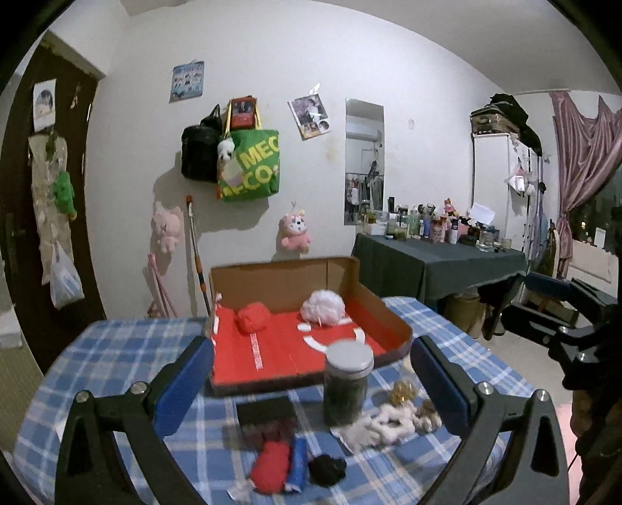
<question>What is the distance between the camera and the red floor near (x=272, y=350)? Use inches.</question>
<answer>17.8</answer>
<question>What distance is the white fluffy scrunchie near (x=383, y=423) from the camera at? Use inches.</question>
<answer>10.4</answer>
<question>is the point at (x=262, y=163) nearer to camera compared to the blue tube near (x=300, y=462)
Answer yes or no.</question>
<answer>No</answer>
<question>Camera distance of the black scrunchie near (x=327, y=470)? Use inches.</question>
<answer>7.7</answer>
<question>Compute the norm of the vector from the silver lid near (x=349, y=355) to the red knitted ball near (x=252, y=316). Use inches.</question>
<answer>11.7</answer>
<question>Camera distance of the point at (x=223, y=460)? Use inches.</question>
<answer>8.5</answer>
